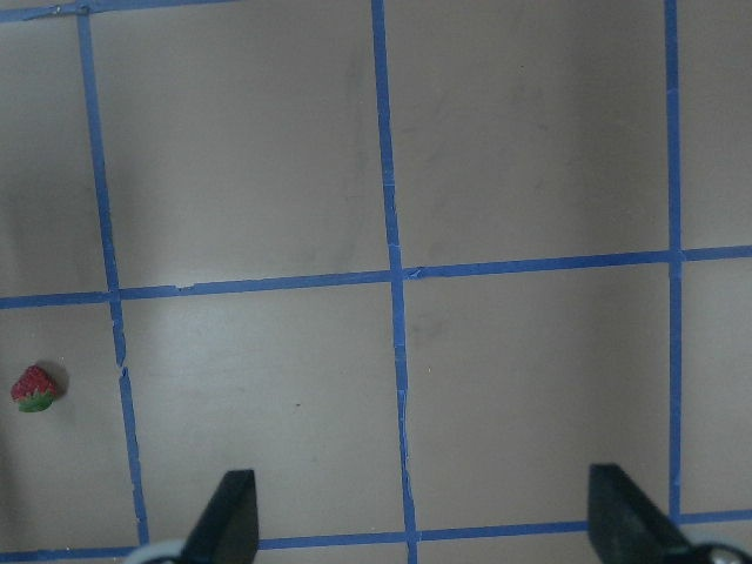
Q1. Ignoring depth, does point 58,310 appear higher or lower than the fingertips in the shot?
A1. higher

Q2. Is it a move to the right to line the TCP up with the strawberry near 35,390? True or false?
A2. false

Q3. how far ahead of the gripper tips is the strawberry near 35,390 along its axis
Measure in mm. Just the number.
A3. 286

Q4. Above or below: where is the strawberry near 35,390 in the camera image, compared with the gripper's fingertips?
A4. above

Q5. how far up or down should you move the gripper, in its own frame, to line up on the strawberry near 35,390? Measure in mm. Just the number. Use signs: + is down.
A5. 62

